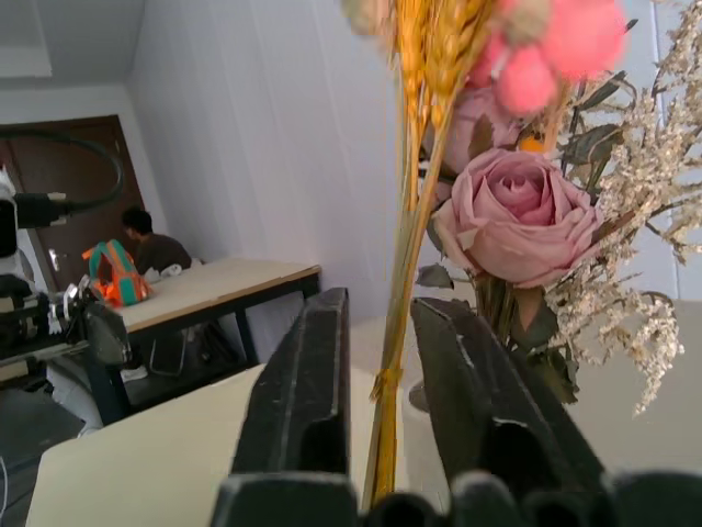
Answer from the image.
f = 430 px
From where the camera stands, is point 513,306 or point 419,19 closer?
point 419,19

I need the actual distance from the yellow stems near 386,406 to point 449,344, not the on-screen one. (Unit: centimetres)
3.4

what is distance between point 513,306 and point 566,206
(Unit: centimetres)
4.0

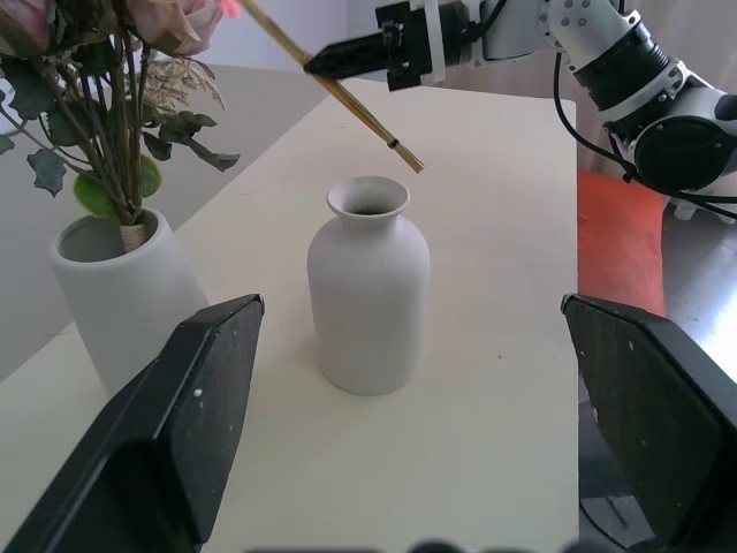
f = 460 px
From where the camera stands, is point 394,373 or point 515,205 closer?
point 394,373

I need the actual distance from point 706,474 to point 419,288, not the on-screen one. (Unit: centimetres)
21.3

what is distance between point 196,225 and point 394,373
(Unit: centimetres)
28.1

